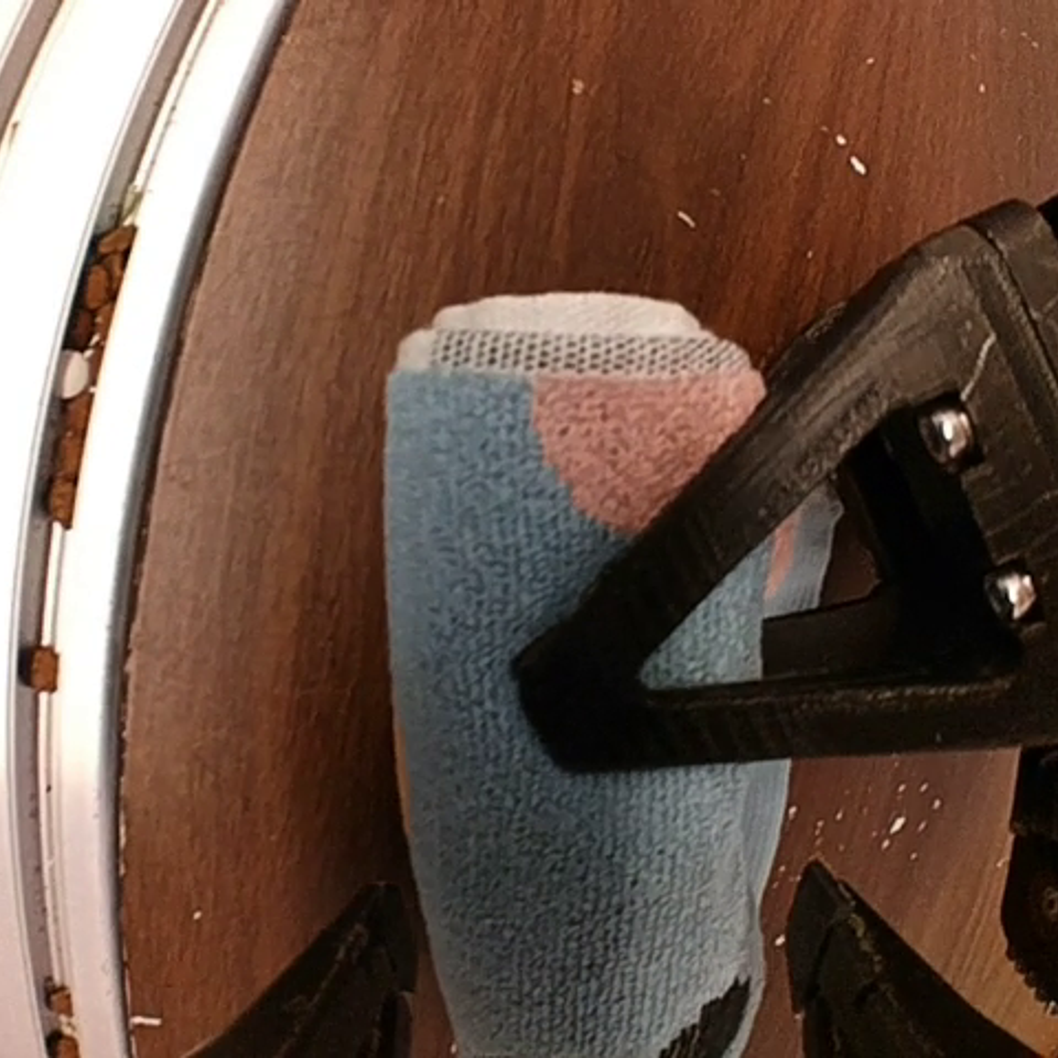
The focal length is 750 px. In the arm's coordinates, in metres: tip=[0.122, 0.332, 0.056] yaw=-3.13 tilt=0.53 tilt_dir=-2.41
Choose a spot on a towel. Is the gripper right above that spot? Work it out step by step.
Towel: at (589, 902)
Going straight down, the gripper lands at: (603, 922)
Gap right in the image ≈ -0.001 m
Gap up in the image ≈ 0.003 m
Image right, in the arm's axes = (cos(yaw), sin(yaw)) = (cos(-3.13), sin(-3.13)) = (-1.000, -0.012)
Image up, in the arm's axes = (-sin(yaw), cos(yaw)) = (0.012, -1.000)
Move = gap right · image right + gap up · image up = -0.001 · (-1.000, -0.012) + 0.003 · (0.012, -1.000) = (0.001, -0.003) m
Goal = tip + move = (0.122, 0.332) + (0.001, -0.003) = (0.123, 0.329) m
Length of the move = √(0.001² + (-0.003)²) = 0.003 m
Lined up (within 0.02 m)? 0.003 < 0.02, so yes
